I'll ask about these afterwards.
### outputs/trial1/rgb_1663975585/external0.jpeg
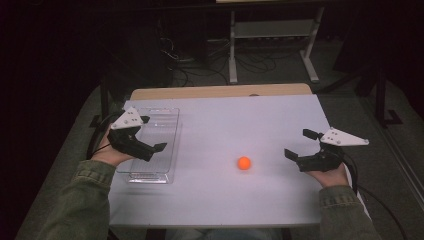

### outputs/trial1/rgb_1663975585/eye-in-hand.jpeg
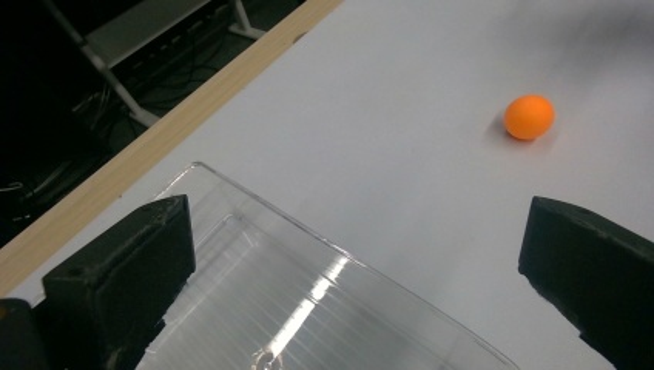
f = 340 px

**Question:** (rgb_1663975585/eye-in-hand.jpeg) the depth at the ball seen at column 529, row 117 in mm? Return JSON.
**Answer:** {"value_mm": 293}

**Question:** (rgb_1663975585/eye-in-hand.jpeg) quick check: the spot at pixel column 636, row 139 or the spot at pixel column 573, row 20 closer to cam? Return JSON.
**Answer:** {"value": "spot at pixel column 636, row 139"}

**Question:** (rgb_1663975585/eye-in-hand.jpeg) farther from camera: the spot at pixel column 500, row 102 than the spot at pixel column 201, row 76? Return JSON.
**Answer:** {"value": false}

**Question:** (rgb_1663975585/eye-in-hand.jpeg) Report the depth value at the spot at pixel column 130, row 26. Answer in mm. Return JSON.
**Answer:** {"value_mm": 1433}

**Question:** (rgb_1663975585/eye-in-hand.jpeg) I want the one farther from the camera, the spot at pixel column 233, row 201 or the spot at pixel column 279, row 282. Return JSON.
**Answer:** {"value": "spot at pixel column 233, row 201"}

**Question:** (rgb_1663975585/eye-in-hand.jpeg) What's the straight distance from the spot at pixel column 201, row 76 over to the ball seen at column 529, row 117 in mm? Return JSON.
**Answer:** {"value_mm": 1721}

